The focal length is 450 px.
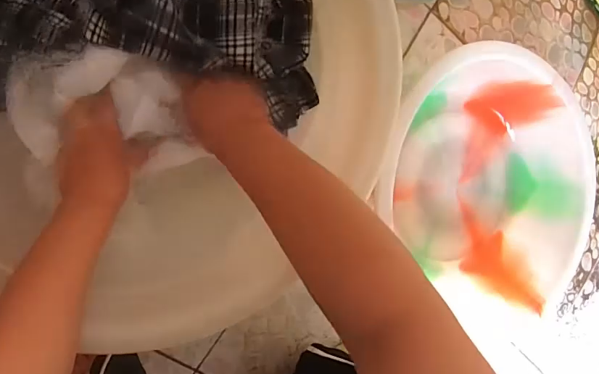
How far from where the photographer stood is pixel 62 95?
0.368 m

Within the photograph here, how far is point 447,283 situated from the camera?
0.646 m

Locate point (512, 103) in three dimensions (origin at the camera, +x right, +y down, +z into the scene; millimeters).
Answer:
(318, -134, 602)

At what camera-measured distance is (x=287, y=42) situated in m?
0.410

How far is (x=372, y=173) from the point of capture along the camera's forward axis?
1.232 feet

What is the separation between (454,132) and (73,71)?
0.503 metres

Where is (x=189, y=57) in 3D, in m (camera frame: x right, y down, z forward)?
(-0.094, -0.120, 0.386)

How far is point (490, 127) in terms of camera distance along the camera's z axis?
0.638 metres

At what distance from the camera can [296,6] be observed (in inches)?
15.78

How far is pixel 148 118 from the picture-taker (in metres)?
0.416

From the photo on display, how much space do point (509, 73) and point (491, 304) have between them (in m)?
0.352

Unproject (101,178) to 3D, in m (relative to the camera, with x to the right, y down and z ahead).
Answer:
(-0.174, -0.012, 0.371)

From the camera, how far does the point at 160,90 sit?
418mm

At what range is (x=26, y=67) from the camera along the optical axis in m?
0.350
